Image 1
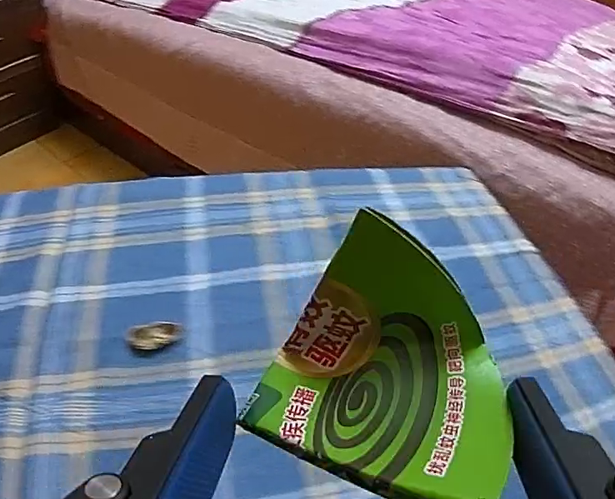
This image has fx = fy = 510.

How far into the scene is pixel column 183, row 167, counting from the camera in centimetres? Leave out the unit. 122.6
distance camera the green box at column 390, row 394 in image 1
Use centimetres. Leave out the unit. 11.3
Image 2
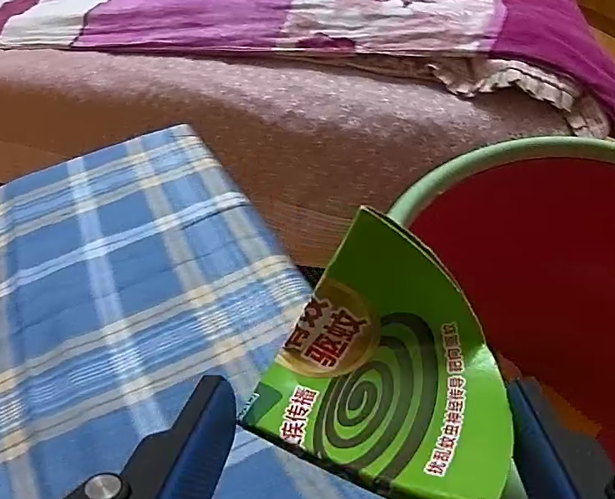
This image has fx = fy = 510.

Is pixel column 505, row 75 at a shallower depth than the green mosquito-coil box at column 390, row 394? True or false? False.
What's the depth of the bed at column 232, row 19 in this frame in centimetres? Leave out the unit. 72.0
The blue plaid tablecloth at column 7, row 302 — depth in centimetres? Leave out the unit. 25.7
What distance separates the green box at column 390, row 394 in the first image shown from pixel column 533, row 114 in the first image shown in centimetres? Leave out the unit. 72.2
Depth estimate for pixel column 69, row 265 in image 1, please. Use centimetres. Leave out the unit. 31.9
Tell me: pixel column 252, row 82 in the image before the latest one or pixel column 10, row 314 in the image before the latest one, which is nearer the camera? pixel column 10, row 314 in the image before the latest one
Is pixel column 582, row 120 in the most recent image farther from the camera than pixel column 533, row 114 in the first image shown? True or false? False.
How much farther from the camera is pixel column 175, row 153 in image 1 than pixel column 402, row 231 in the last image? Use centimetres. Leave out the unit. 108.4
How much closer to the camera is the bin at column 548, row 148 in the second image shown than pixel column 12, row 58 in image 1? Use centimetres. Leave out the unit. 106.3
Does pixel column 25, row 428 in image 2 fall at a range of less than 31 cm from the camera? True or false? True.
